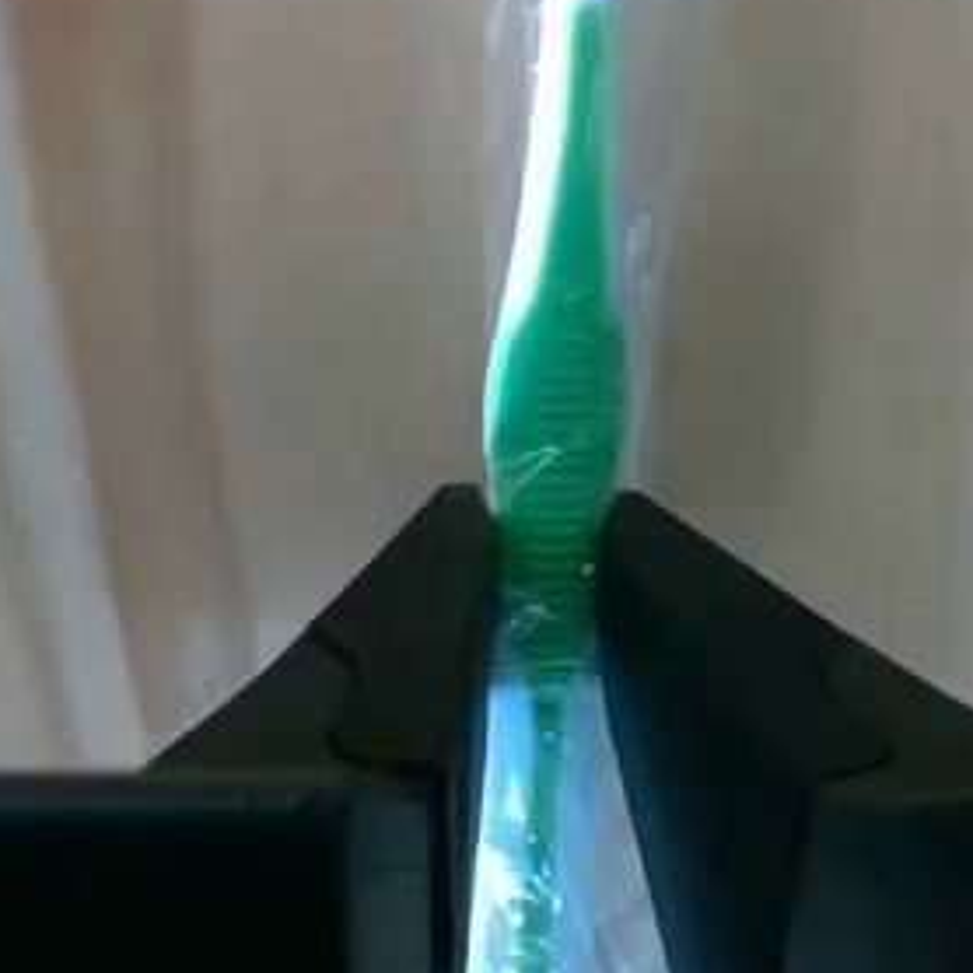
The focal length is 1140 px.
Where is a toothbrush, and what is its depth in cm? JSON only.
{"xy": [554, 351], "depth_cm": 9.6}
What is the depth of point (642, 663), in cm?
8.5
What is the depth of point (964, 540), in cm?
11.5
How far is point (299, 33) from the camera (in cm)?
9.5
